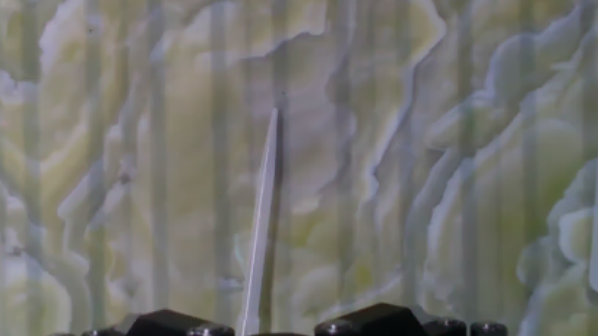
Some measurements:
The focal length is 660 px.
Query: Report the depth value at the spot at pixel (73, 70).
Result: The camera is 41.7 centimeters from the spot at pixel (73, 70).
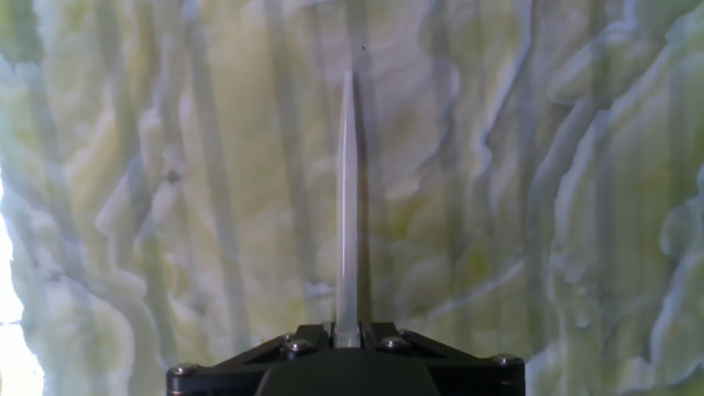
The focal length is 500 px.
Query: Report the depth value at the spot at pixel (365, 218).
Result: The camera is 26.1 centimeters from the spot at pixel (365, 218).
